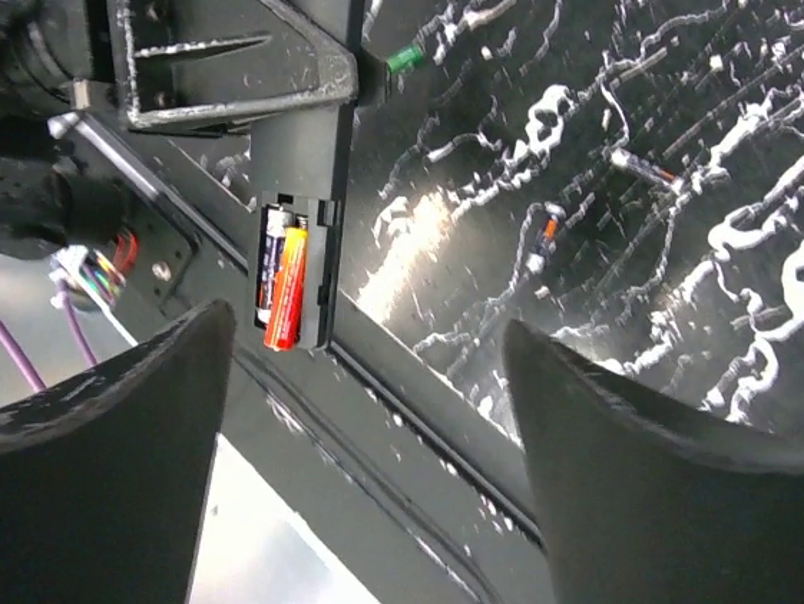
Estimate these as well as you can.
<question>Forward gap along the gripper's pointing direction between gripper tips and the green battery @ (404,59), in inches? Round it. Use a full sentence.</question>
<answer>Projected onto the approach axis, the distance from the fingertips to the green battery @ (404,59) comes to 11 in.</answer>
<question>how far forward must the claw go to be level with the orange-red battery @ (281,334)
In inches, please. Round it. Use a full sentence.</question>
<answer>For the fingertips to be even with the orange-red battery @ (281,334), the arm must advance 1 in.</answer>
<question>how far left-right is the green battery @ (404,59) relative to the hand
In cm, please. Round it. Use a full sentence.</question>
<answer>The lateral shift required before the jaws line up with the green battery @ (404,59) is 3 cm to the right.</answer>
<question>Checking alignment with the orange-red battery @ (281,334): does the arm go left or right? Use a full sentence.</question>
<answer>With the gripper as reference, the orange-red battery @ (281,334) sits to the left.</answer>
